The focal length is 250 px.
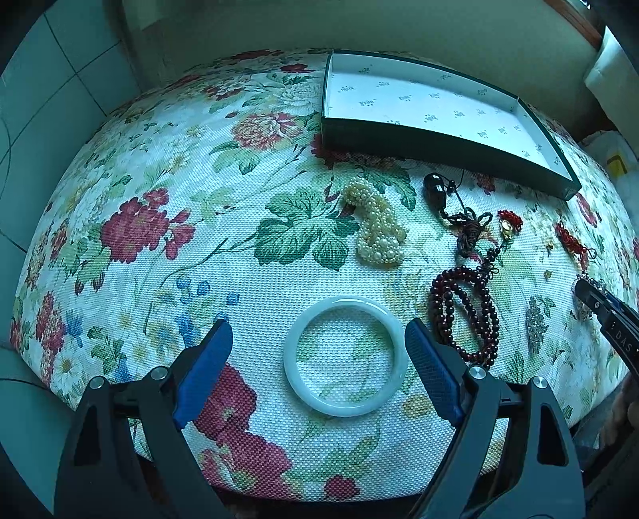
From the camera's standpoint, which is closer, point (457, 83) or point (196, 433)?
point (196, 433)

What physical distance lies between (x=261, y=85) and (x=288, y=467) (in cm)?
39.6

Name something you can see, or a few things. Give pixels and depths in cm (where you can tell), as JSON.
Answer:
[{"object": "dark red bead string", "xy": [465, 315]}, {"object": "pearl bracelet", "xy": [378, 226]}, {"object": "open dark green box", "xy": [439, 116], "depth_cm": 23.5}, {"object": "white jade bangle", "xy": [346, 356]}]

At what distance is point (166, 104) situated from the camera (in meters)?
0.27

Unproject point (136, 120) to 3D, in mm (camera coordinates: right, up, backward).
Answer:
(-284, 214, -259)

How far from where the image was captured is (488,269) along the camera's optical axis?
5.82 inches

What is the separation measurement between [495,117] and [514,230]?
0.23 m

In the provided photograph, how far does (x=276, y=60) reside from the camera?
1.172ft

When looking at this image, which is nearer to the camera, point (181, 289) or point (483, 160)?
point (181, 289)

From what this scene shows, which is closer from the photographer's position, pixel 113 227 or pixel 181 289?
pixel 181 289

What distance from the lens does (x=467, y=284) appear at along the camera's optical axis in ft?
0.49

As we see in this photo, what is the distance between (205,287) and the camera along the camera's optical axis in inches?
5.87

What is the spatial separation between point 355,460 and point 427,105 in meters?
0.36

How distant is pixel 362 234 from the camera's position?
160 mm

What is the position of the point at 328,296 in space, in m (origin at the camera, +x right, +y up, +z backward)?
(0.006, -0.023, -0.147)

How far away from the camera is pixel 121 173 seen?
20.5cm

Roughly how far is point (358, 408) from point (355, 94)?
31.1 cm

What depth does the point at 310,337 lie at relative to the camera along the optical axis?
0.448 ft
